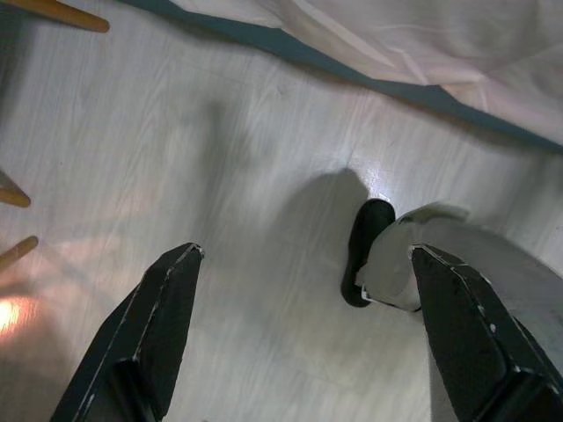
Operator: distance camera the point at column 98, row 143
Use centimeters.
Robot: 63.0 centimeters
Operator: How far is the point at column 306, row 312 from me, looking through this camera? Use centimeters.
Robot: 63.8 centimeters
Operator: How far is the point at column 503, row 207 from where the picture was taken? Use centimeters.
Robot: 59.2 centimeters
Operator: The point at column 306, row 312 to the point at column 311, row 376, how far? Use centimeters.
Robot: 12.3 centimeters
Operator: Camera distance of the point at column 311, row 376? Use centimeters.
Robot: 65.2 centimeters
